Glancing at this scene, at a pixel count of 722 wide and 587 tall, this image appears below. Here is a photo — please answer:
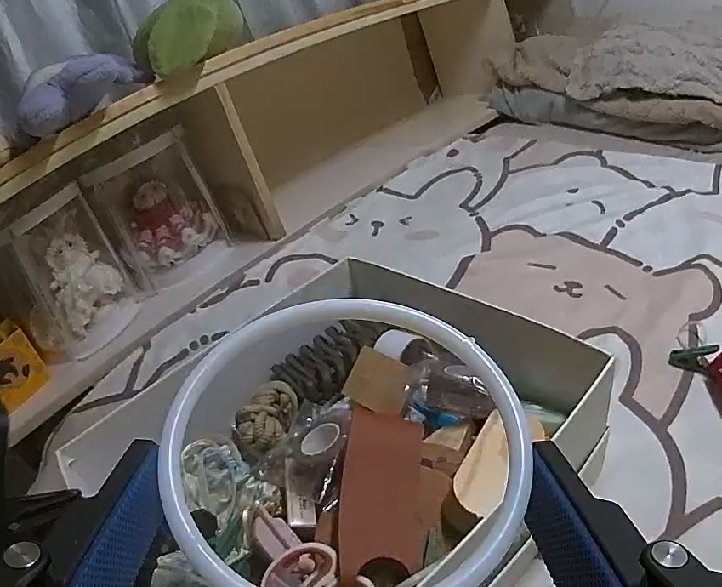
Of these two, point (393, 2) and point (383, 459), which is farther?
point (393, 2)

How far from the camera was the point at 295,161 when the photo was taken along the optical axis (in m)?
1.036

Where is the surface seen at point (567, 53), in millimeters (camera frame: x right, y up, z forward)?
(410, 476, 908)

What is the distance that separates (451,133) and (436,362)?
0.697m

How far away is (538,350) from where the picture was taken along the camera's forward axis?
1.151ft

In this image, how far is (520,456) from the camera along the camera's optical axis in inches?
4.09

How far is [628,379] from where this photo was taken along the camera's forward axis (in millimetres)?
419

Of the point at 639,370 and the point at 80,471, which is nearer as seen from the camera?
the point at 80,471

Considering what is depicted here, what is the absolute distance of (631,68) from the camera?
2.524 ft

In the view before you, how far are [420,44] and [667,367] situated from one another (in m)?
1.033

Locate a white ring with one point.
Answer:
[501, 404]

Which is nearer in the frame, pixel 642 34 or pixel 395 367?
pixel 395 367

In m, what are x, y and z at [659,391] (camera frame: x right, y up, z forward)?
(0.258, -0.083, 0.396)

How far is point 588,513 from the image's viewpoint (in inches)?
3.22

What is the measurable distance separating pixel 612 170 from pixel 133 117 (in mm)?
683

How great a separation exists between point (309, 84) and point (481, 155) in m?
0.394

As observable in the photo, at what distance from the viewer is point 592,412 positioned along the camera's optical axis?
0.961 ft

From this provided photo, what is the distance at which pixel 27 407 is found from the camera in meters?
0.591
